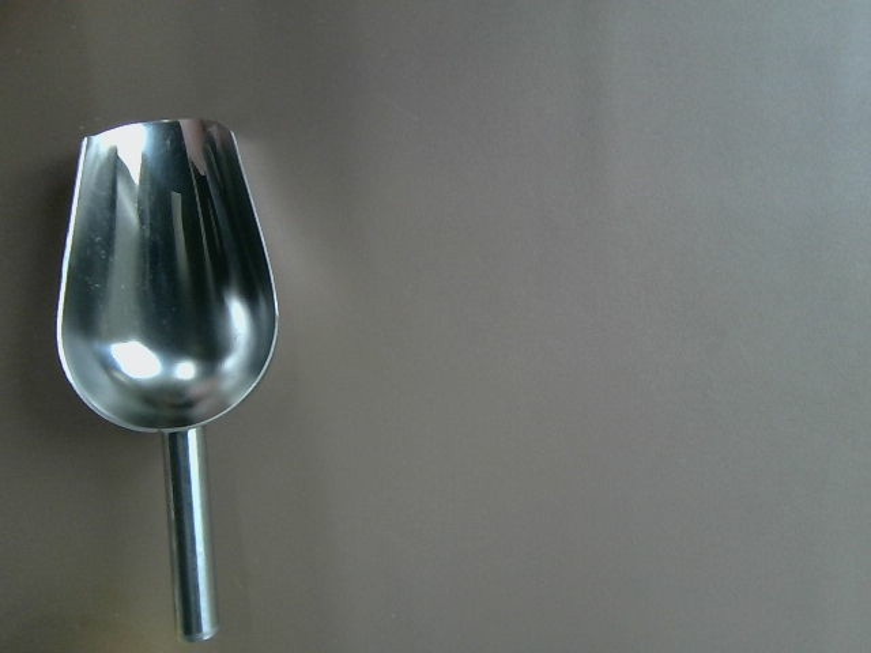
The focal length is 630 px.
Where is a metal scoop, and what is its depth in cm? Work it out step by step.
Location: (168, 309)
Edges: (63, 366), (254, 386)
Size in the image = sqrt((254 - 63)^2 + (386 - 366)^2) = 192 px
True size: about 8.4 cm
Depth = focal length * true size / size in the image = 630 * 8.4 / 192 = 27.6 cm
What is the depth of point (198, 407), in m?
0.290
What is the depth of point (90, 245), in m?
0.293
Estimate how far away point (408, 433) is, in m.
0.333
